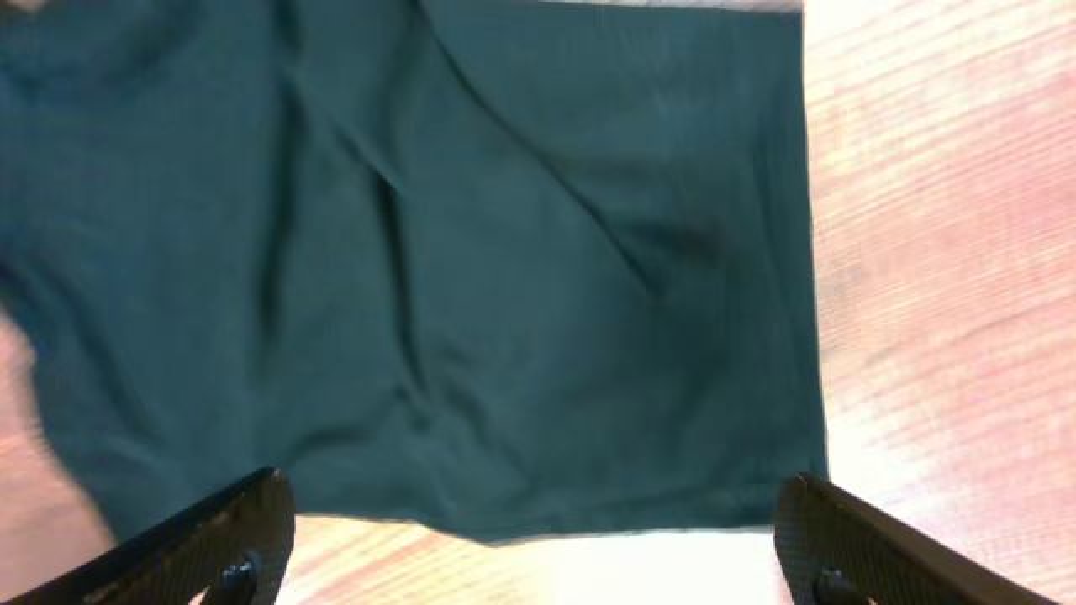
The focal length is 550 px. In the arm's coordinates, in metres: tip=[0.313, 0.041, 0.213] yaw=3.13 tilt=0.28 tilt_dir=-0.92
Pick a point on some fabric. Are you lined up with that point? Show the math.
Fabric: at (406, 229)
Where the gripper would land: (604, 281)
Gap right in the picture ~ -0.119 m
Gap up in the picture ~ 0.027 m
Picture right, in the arm's axes = (cos(yaw), sin(yaw)) = (cos(3.13), sin(3.13)) = (-1.000, 0.012)
Picture up, in the arm's axes = (-sin(yaw), cos(yaw)) = (-0.012, -1.000)
Move = gap right * picture right + gap up * picture up = -0.119 * (-1.000, 0.012) + 0.027 * (-0.012, -1.000) = (0.119, -0.028) m
New position = tip + move = (0.313, 0.041) + (0.119, -0.028) = (0.432, 0.013) m
Distance to move = sqrt(0.119**2 + (-0.028)**2) = 0.122 m
Lined up (within 0.02 m)? 0.122 >= 0.02, so no
